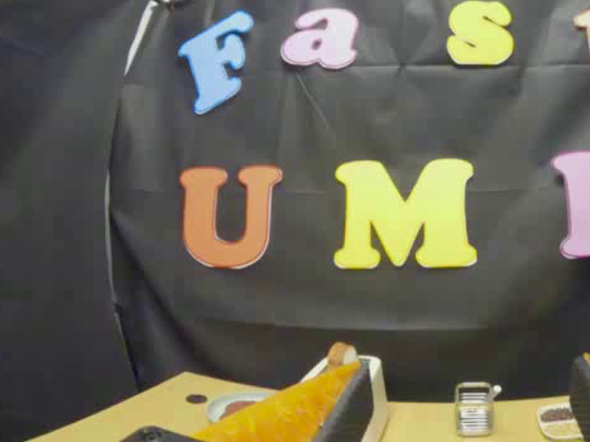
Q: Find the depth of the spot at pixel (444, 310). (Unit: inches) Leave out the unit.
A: 36.0
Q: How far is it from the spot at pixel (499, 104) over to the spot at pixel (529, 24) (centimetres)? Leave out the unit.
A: 34.6
